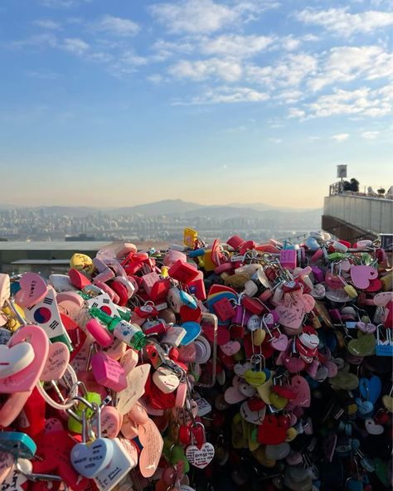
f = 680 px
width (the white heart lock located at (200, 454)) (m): 0.041
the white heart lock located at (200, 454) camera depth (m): 1.024
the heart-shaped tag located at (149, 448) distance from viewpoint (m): 0.906
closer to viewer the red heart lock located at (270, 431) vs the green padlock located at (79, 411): green padlock
